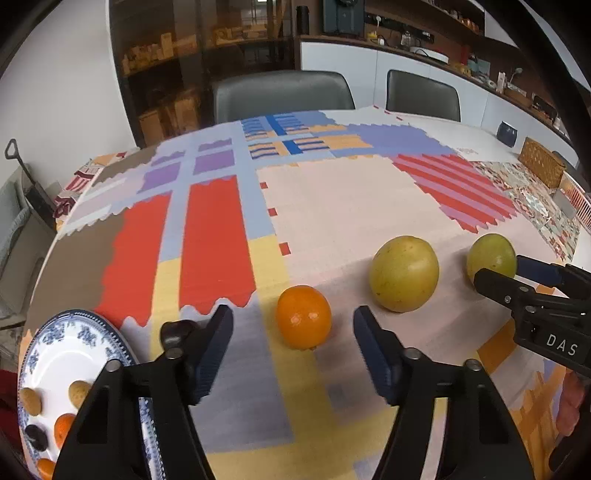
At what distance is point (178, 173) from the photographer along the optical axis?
0.288 metres

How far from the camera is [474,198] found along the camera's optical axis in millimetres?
235

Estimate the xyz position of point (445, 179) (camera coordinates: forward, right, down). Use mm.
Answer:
(265, 222, -105)

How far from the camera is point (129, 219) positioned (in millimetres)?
226

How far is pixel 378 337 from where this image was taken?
0.084 metres

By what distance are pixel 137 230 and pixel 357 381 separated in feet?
0.833

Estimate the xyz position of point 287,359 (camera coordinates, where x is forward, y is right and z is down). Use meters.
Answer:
(0.127, -0.003, 0.066)

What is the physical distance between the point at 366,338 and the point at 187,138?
48.1 centimetres

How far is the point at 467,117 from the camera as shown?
105.1cm

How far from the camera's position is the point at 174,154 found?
34.2 centimetres

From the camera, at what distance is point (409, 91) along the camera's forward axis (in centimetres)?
60.0

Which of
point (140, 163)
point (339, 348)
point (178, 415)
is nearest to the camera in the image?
point (178, 415)

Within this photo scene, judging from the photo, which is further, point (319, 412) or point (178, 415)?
point (319, 412)

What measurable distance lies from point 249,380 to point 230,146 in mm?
340

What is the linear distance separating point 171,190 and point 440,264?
1.031 feet

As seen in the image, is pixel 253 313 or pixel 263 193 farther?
pixel 263 193

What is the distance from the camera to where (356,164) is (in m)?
0.279

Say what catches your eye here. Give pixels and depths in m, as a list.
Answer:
- tabletop (351, 206): 0.219 m
- orange (303, 317): 0.117 m
